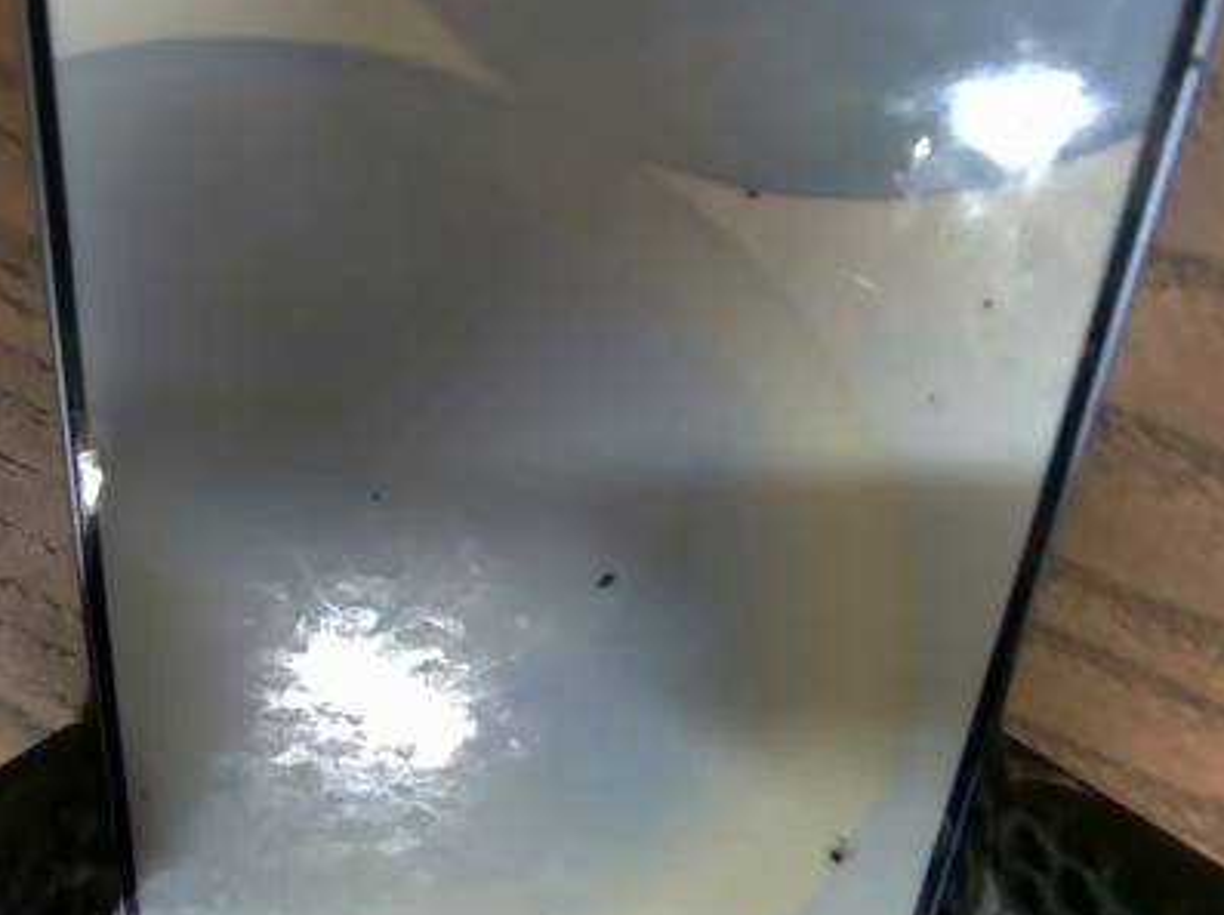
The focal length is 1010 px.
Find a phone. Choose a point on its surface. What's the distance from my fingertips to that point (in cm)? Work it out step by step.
Where the fingertips would meet: pixel (532, 775), depth ~ 9.5 cm
Phone: pixel (605, 177), depth ~ 6.7 cm
Ahead = object depth - fingertip depth = 6.7 - 9.5 = -2.8 cm
Right of the fingertips ~ 0.5 cm
Down from the fingertips ~ -5.0 cm
Distance = sqrt(ahead**2 + right**2 + down**2) = sqrt((-2.8)**2 + 0.5**2 + (-5.0)**2) = 5.8 cm
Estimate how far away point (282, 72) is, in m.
0.065
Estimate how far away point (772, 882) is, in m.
0.088
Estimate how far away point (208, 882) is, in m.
0.089
